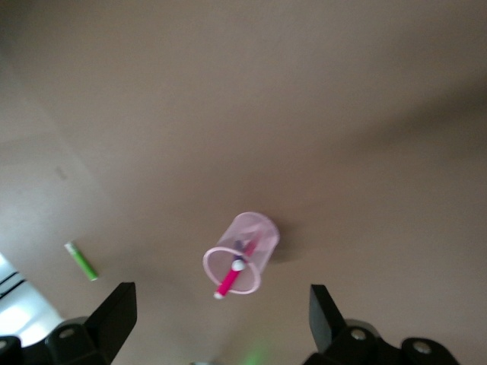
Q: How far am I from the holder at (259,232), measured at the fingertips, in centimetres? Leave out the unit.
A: 31
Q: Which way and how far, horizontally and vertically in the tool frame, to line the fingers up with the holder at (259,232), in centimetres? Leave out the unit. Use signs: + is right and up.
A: (4, -5)
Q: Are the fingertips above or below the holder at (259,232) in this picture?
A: below
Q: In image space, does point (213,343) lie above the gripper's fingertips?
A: no
